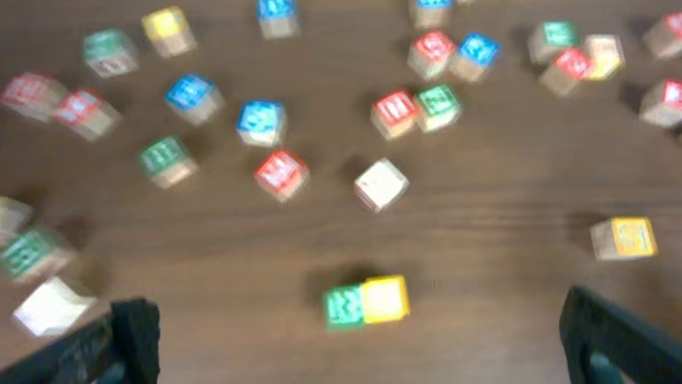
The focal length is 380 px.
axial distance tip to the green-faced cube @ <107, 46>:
34 cm
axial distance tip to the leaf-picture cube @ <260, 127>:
28 cm
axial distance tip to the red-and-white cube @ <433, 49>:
34 cm
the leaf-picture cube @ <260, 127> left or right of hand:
left
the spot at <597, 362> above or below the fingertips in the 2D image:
below
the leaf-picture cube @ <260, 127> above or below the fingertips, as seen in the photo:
above
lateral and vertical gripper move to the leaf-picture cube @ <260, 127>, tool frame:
8 cm to the left, then 4 cm down
